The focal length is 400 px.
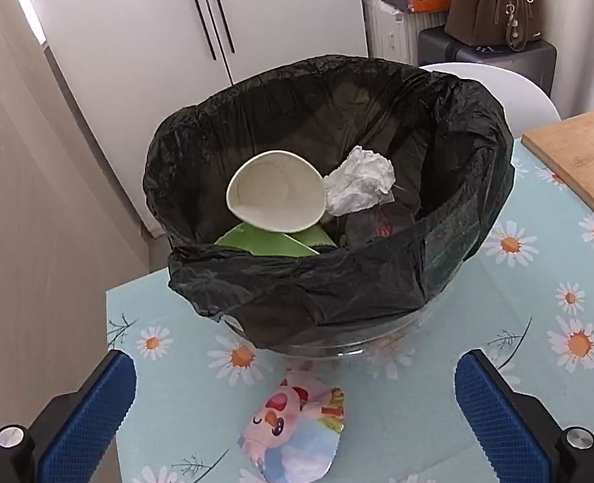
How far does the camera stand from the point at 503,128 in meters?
0.23

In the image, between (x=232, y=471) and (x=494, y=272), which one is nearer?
(x=232, y=471)

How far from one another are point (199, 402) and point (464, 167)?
0.977ft

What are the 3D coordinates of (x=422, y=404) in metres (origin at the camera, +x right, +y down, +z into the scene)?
(0.106, 0.137, 0.306)

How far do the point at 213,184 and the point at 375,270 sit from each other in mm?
218

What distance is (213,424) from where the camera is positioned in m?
0.33

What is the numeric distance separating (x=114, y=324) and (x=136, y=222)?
1185mm

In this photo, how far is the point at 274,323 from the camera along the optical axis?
0.730 feet

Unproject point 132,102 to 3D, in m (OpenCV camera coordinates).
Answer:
(-0.533, -0.452, 1.167)

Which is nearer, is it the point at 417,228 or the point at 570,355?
the point at 417,228

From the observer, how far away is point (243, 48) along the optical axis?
1.17 m

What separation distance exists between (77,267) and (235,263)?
29.41 inches

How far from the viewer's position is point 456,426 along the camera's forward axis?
0.939 feet

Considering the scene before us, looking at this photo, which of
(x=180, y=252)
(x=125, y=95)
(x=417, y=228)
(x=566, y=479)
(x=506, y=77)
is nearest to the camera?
(x=566, y=479)

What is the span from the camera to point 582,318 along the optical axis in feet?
1.04

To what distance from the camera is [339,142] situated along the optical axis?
403 mm

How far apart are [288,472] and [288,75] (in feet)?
1.11

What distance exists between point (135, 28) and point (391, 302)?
1162 mm

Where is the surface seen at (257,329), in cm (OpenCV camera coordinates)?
(-2.3, 5.1, 23.0)

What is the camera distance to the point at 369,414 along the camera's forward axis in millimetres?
309

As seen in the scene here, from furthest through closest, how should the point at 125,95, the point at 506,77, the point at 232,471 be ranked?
the point at 125,95, the point at 506,77, the point at 232,471

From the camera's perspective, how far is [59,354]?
0.60 m
